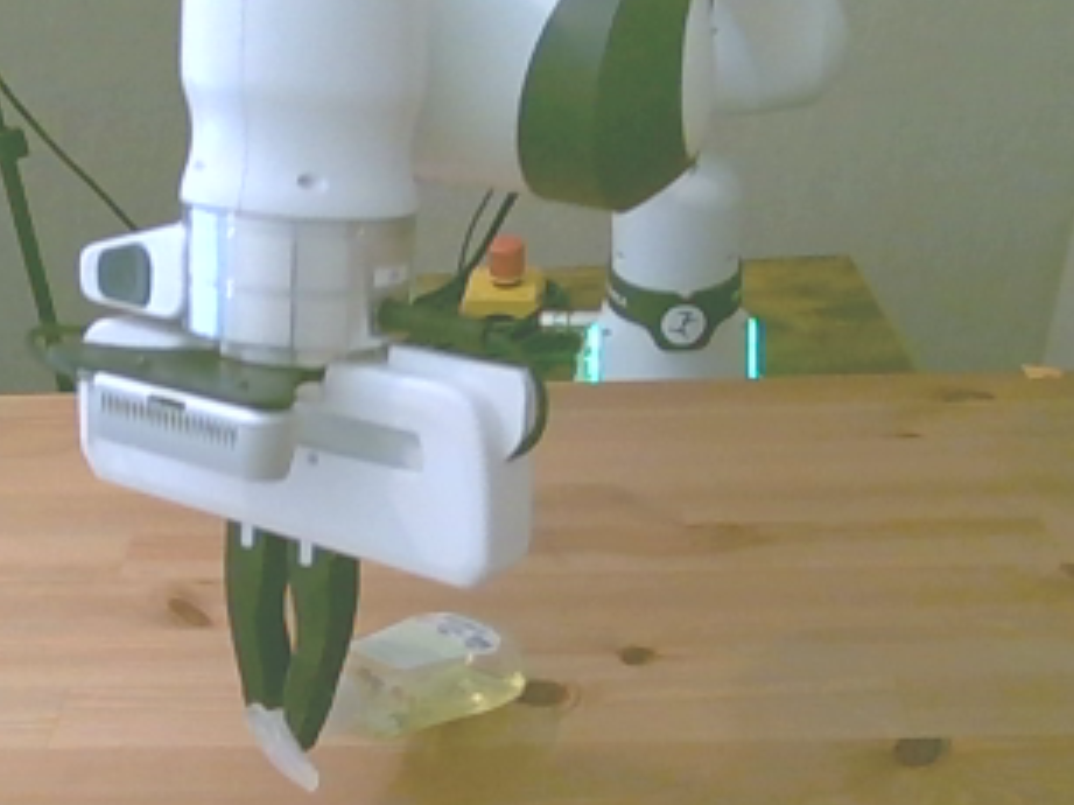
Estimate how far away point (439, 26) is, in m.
0.511
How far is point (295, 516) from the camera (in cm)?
52.0
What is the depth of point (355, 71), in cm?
45.5
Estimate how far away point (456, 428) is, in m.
0.471
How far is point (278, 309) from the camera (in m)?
0.476
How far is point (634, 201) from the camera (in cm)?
53.8
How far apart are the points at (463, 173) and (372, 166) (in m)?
0.077
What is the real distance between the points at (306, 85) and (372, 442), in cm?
12.6
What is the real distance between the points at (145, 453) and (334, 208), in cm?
14.7
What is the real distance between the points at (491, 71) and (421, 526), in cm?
17.0
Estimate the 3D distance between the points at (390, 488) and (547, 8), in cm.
18.4
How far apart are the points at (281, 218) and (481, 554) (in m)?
0.135
